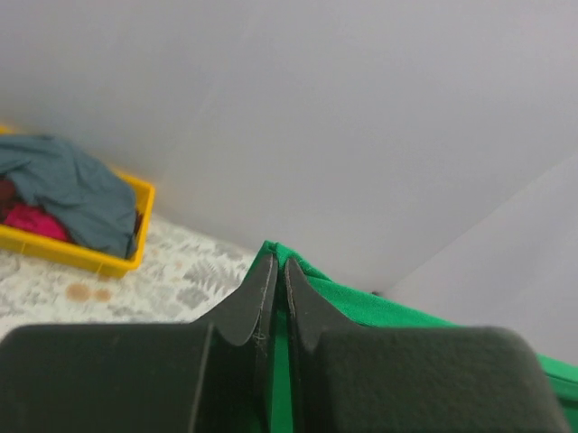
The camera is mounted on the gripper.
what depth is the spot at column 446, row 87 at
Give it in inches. approximately 29.1 in
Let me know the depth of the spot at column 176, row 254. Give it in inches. approximately 32.0 in
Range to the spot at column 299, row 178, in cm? approximately 85.1 cm
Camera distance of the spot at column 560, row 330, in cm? approximately 76.9 cm
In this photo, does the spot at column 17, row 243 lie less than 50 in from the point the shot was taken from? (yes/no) yes
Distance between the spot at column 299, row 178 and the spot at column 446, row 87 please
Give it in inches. approximately 14.6 in
